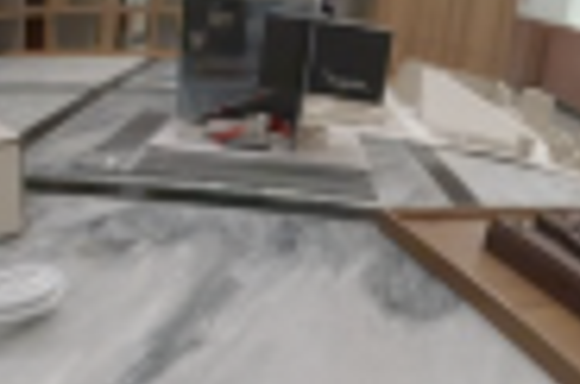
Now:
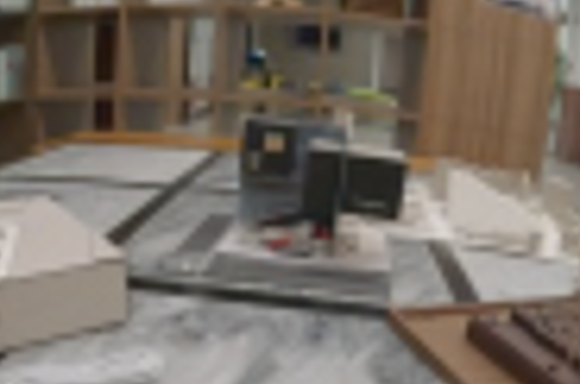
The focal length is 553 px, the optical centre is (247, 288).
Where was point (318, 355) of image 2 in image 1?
[292, 269]
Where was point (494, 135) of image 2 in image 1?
[453, 50]
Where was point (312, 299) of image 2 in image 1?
[275, 198]
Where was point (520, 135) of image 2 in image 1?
[480, 51]
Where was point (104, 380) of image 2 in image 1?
out of view
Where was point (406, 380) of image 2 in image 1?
[420, 303]
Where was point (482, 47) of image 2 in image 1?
out of view
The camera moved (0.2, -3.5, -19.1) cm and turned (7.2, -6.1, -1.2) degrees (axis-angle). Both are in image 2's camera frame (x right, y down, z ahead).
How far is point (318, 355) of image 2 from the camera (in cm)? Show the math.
Same point in image 1: (292, 269)
Lens distortion: small
With the camera's turn undone = (292, 269) rotated by (-7.2, 6.1, 1.2) degrees = (352, 341)
Disparity in x = 352 - 318 = 34 px
Pixels from centre = 352 - 247 = 105 px
Depth = (focal length * move right - pixels from centre * move ahead) / disparity = (553 * 0.2 - 105 * (-19.1)) / 34 = (110.6 - (-2005.5)) / 34 = 2116.1 / 34 = 62.2 cm
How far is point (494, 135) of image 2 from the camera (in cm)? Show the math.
Same point in image 1: (453, 50)
Lens distortion: too large to triangulate
Depth ~ 262.3 cm
